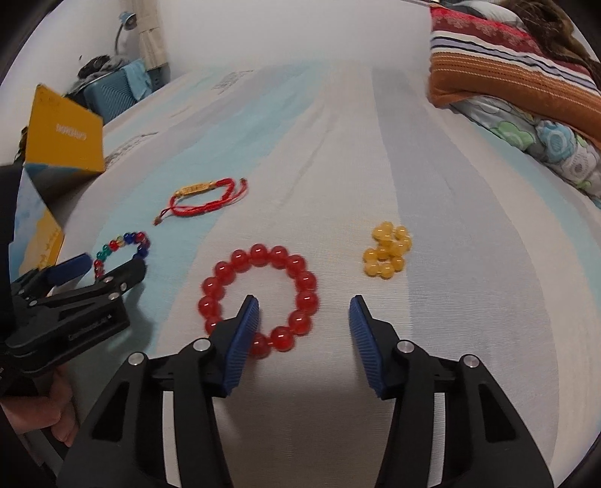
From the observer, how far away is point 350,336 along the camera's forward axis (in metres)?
0.119

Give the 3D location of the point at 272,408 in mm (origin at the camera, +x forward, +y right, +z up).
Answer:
(93, -17, -80)

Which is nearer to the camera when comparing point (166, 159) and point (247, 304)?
point (247, 304)

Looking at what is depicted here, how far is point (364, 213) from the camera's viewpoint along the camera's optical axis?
0.603ft

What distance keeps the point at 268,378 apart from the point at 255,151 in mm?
253

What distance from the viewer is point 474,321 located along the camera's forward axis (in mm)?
117

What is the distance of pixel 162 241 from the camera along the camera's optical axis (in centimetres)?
16.5

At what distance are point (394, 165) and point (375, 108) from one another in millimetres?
274

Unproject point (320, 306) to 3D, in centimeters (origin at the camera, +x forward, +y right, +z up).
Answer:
(13.1, 0.8, -3.5)

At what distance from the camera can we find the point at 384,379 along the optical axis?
6.4 cm

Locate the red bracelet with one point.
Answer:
[259,300]

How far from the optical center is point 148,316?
122 mm

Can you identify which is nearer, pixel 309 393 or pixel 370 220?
pixel 309 393

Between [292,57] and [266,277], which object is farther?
[292,57]

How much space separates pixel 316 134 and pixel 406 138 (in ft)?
0.470

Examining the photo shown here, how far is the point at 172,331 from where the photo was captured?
11.7 centimetres

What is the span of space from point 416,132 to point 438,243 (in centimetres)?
27.9

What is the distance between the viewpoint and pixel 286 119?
357 millimetres
